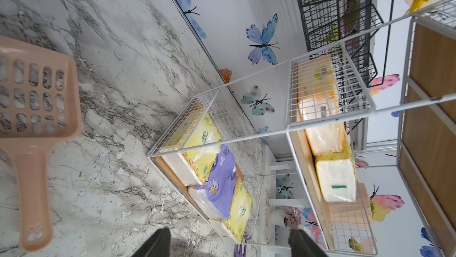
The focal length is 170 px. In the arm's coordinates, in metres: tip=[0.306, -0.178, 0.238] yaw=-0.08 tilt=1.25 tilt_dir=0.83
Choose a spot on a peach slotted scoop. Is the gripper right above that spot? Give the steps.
Peach slotted scoop: pixel (30, 95)
Going straight down, the gripper lands at: (56, 225)
Error right in the image ≈ -0.059 m
Error up in the image ≈ 0.122 m
Image right, in the arm's axes = (cos(yaw), sin(yaw)) = (cos(-0.08), sin(-0.08)) = (0.997, -0.080)
Image up, in the arm's axes = (-sin(yaw), cos(yaw)) = (0.080, 0.997)
Move = error right × image right + error up × image up = -0.059 × (0.997, -0.080) + 0.122 × (0.080, 0.997) = (-0.049, 0.126) m
New position = tip + move = (0.306, -0.178) + (-0.049, 0.126) = (0.257, -0.052) m
Distance to move = √((-0.049)² + 0.126²) = 0.135 m
Lined up (within 0.02 m)? 0.135 ≥ 0.02, so no
